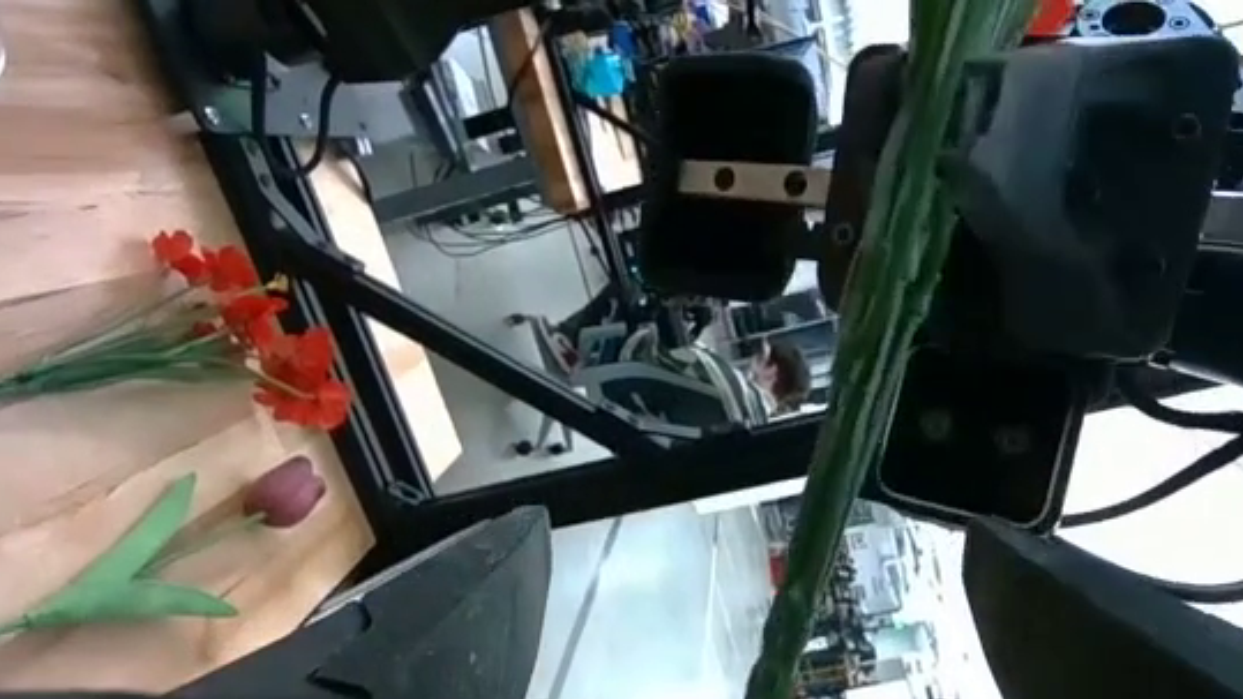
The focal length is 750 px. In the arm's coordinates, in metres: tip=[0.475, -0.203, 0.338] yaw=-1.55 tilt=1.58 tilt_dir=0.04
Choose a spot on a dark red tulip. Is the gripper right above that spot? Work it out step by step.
Dark red tulip: at (282, 490)
Going straight down, the gripper lands: left of the image
Error right in the image ≈ 0.066 m
Error up in the image ≈ 0.314 m
Image right, in the arm's axes = (cos(yaw), sin(yaw)) = (cos(-1.55), sin(-1.55)) = (0.021, -1.000)
Image up, in the arm's axes = (-sin(yaw), cos(yaw)) = (1.000, 0.021)
Move = error right · image right + error up · image up = 0.066 · (0.021, -1.000) + 0.314 · (1.000, 0.021) = (0.315, -0.059) m
Target = tip + move = (0.475, -0.203) + (0.315, -0.059) = (0.790, -0.262) m
Length of the move = √(0.315² + (-0.059)²) = 0.320 m
Lined up (within 0.02 m)? 0.320 ≥ 0.02, so no
